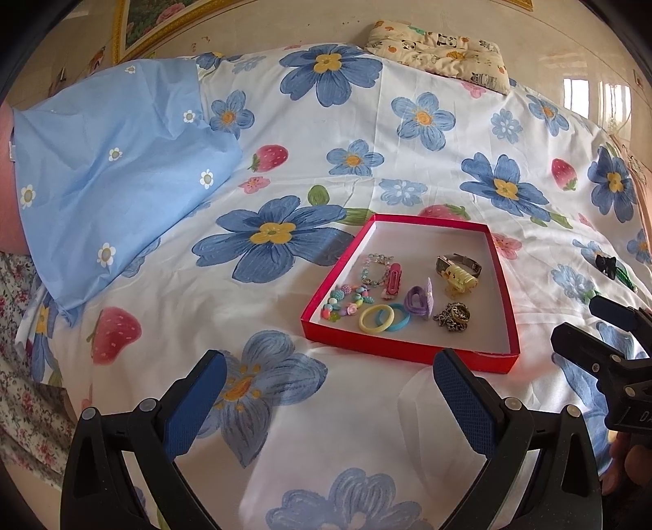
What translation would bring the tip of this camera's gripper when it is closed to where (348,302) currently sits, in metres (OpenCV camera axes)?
(0.022, -0.007, 0.166)

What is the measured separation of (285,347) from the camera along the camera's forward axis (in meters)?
0.222

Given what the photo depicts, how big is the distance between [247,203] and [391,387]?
497 mm

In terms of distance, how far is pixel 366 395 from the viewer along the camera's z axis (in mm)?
168

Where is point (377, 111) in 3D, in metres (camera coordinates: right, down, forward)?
(0.121, -0.432, 0.537)

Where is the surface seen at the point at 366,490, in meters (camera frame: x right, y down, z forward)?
(0.025, 0.142, 0.124)

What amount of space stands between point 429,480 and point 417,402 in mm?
62

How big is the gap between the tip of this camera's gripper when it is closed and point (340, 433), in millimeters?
76

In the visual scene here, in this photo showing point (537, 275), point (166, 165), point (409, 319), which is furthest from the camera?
point (166, 165)

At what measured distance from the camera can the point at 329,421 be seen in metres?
0.158

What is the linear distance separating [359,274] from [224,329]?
18.7 centimetres

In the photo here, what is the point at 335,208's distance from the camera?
497 millimetres

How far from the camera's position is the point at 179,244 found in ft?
1.373

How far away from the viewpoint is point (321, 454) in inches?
5.59

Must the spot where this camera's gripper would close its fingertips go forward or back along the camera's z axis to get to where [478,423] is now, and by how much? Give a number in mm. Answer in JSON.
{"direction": "back", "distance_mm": 67}

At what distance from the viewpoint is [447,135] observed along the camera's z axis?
0.541 metres

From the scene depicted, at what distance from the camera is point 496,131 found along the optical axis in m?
0.513

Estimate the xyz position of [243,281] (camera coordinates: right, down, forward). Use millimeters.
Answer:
(-120, 3, 336)

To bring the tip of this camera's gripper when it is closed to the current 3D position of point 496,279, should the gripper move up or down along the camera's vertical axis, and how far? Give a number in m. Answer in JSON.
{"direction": "up", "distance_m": 0.034}

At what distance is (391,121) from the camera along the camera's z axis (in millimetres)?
544

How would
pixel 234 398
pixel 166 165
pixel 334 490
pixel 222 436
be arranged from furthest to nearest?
pixel 166 165 → pixel 234 398 → pixel 222 436 → pixel 334 490

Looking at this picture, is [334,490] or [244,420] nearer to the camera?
[334,490]

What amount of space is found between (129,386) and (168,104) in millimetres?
776

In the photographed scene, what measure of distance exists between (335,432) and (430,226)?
37.4 centimetres

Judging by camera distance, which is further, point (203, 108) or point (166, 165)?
point (203, 108)

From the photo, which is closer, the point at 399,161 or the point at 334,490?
the point at 334,490

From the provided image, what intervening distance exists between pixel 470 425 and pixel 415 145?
0.664 meters
